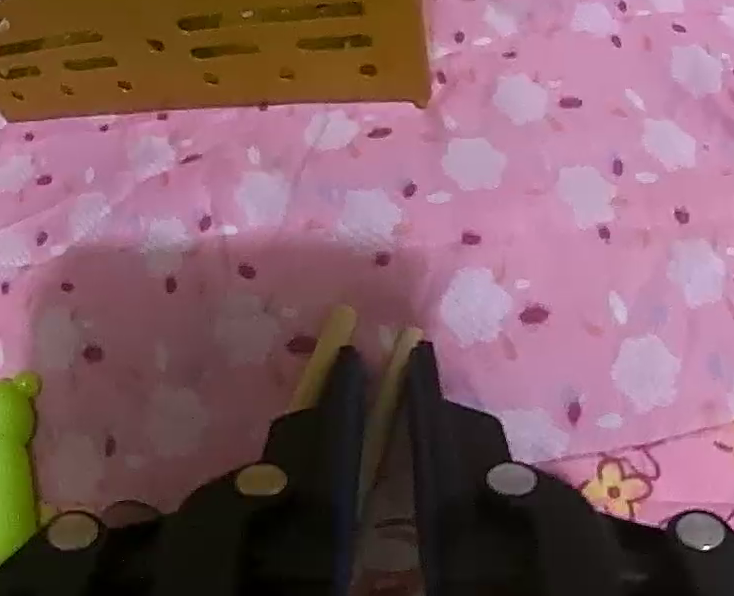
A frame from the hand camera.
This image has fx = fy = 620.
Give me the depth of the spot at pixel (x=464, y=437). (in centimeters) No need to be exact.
around 10 cm
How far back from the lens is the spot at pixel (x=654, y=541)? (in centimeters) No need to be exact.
around 7 cm
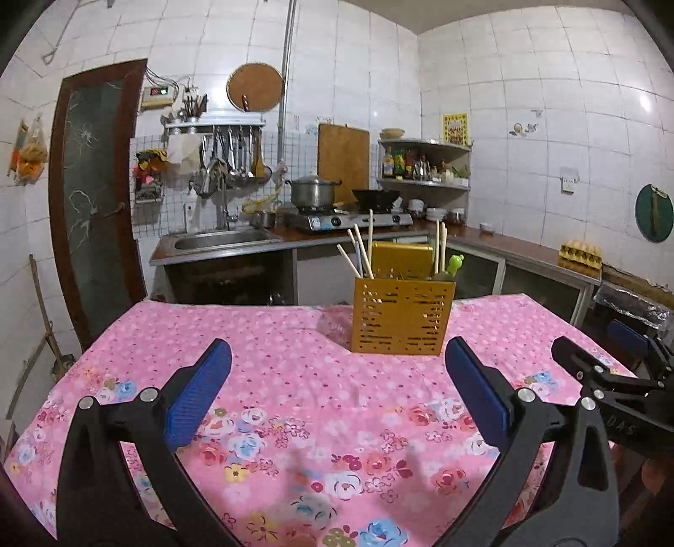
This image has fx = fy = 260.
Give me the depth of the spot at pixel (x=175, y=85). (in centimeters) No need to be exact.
around 99 cm
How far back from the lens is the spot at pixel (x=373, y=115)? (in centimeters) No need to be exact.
around 177 cm
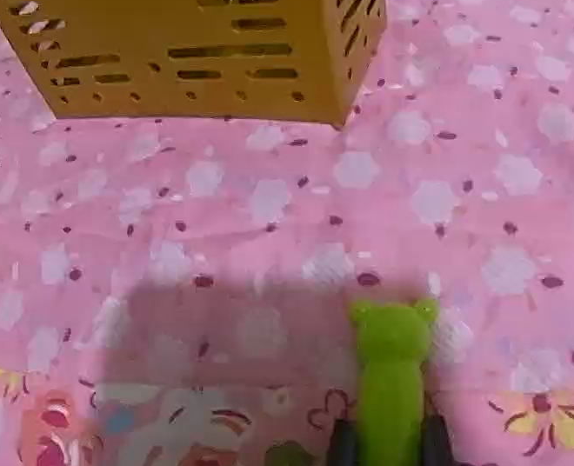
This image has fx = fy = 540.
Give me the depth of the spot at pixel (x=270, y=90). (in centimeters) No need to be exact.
around 19 cm
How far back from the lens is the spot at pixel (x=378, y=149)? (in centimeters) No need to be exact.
around 18 cm
